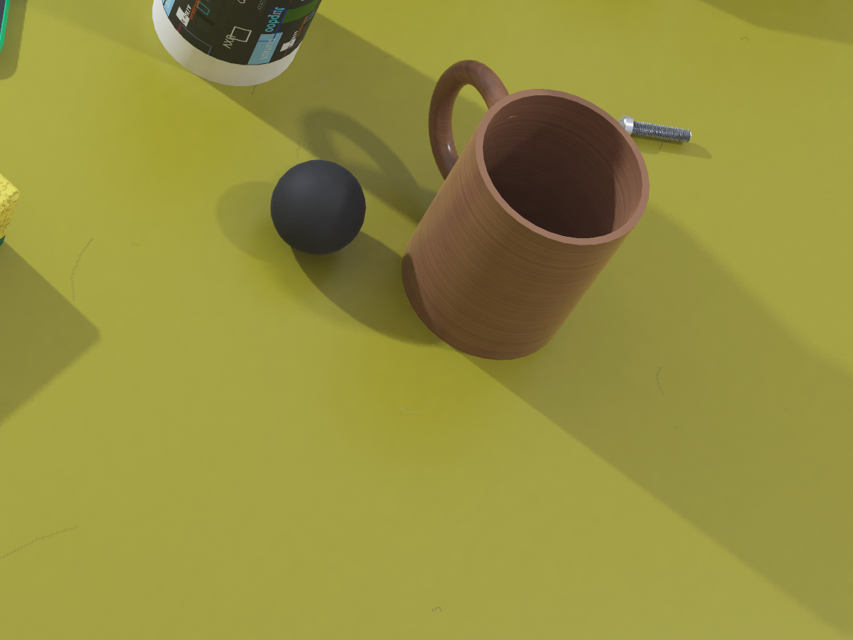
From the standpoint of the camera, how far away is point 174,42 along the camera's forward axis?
3.343ft

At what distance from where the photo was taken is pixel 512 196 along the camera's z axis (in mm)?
1021

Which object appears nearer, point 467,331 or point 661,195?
point 467,331

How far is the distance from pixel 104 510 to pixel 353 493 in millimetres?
99

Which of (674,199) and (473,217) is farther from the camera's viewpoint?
(674,199)

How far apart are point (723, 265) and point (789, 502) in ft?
0.376

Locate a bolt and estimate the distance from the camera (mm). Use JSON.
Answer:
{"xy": [654, 129], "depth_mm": 1085}

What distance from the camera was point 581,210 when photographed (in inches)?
39.52

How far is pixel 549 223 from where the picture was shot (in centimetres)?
102.3

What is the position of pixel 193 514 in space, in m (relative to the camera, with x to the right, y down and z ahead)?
(-0.087, 0.073, 0.918)

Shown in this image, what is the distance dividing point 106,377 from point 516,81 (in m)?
0.252

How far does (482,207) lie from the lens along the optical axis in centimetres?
93.6

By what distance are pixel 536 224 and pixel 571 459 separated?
105 millimetres

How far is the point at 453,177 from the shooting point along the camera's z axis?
960mm

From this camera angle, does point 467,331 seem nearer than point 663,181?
Yes

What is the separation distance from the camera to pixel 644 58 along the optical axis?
111.5cm

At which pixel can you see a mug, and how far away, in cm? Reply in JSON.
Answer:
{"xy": [497, 254], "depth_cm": 94.4}

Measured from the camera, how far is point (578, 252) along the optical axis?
3.066 ft

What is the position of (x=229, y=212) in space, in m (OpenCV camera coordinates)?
(-0.080, -0.044, 0.994)
